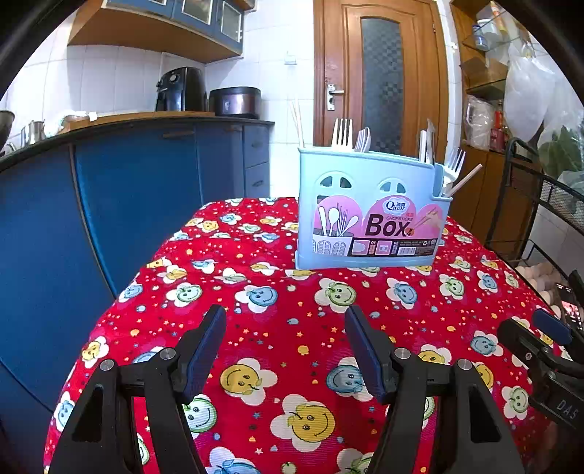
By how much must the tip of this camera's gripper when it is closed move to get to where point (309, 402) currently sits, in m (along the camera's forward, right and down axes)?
(-0.009, 0.014, 0.064)

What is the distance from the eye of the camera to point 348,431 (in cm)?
10.1

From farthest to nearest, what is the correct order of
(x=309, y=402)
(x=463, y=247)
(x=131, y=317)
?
1. (x=463, y=247)
2. (x=131, y=317)
3. (x=309, y=402)

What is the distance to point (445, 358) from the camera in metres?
0.137

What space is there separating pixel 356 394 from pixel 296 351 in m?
0.058

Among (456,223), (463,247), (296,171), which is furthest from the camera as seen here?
(296,171)

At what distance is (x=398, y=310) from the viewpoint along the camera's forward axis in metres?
0.192

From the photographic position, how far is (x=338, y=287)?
21.2cm

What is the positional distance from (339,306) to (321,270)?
0.175 feet

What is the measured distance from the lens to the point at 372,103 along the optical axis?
1.094 metres

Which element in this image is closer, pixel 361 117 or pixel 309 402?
pixel 309 402

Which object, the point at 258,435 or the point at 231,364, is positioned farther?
the point at 231,364

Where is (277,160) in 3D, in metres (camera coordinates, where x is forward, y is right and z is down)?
(1.426, -0.068, -0.597)

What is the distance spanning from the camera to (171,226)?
2.166 feet

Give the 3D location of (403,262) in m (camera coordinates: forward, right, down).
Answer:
(0.251, 0.141, 0.016)

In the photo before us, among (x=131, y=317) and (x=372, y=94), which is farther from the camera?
(x=372, y=94)

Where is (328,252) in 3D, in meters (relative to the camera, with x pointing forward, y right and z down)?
(0.246, 0.045, 0.002)

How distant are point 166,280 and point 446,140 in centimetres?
158.1

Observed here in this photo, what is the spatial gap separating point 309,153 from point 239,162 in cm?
94.0

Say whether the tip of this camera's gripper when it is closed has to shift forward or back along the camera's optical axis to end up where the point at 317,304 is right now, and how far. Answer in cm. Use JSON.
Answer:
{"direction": "forward", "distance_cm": 7.1}

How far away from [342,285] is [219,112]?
4.001ft

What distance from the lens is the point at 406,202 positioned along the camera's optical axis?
21.2 centimetres

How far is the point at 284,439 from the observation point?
0.326 feet

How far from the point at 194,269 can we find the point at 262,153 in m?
1.197

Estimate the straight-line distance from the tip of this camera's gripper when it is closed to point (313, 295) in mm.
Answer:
82

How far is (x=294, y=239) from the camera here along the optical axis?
334 mm

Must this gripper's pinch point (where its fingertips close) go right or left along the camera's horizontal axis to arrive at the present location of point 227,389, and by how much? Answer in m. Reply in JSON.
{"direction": "left", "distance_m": 0.040}
